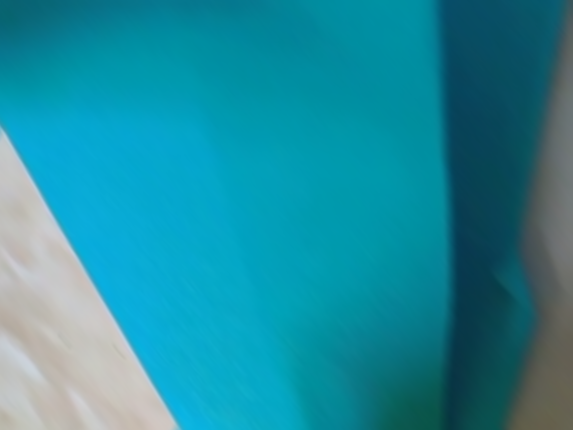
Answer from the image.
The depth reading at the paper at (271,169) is 80 mm.
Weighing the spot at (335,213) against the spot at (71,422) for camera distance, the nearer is the spot at (335,213).
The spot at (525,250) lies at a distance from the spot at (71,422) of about 105 mm.
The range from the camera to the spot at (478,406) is 71 mm.
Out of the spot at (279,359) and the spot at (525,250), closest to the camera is the spot at (525,250).
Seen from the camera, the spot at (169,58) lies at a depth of 86 mm.
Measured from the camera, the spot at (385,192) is 71 mm away.
